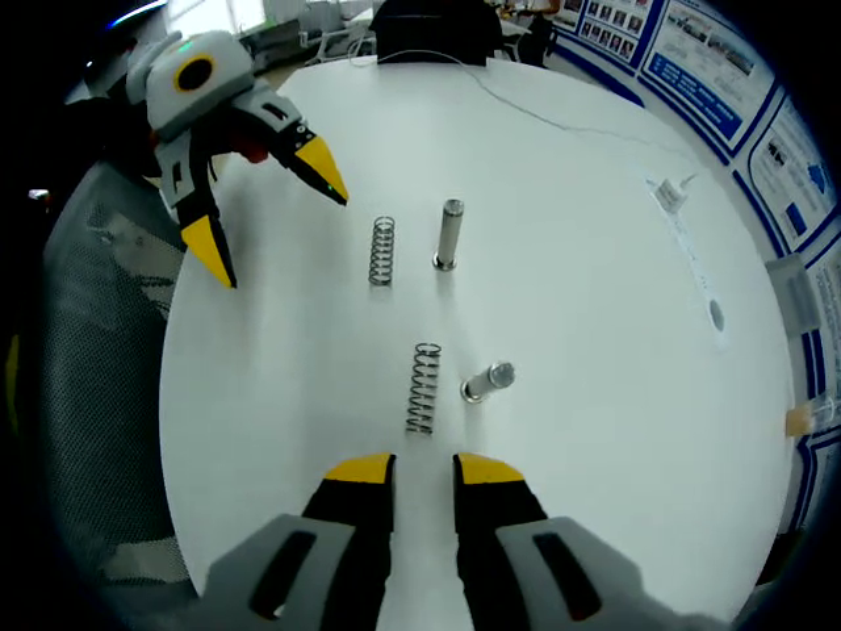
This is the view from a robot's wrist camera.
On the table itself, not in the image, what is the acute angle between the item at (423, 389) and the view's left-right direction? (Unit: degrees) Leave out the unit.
83
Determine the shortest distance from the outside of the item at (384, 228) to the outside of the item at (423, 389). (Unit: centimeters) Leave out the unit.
4.6
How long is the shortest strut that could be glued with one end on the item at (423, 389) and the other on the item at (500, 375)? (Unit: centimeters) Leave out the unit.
1.4
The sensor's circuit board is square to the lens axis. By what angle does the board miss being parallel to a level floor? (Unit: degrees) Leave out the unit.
22
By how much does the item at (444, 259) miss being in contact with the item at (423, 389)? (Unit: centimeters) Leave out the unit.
5.4
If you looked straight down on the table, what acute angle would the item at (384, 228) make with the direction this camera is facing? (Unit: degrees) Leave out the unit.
3
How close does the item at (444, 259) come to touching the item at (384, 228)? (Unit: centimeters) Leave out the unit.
2.7
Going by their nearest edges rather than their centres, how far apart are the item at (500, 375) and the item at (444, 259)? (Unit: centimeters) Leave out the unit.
7.8
